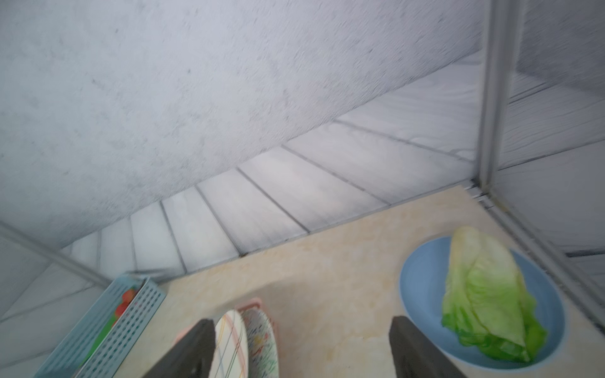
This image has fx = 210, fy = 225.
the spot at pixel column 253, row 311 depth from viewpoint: 37cm
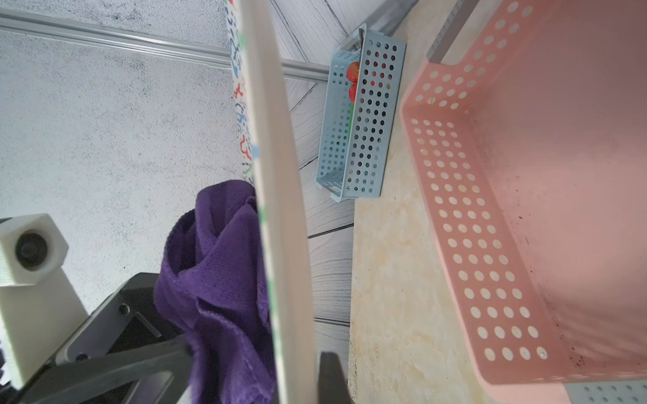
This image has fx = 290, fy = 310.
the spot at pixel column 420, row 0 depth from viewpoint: 47cm
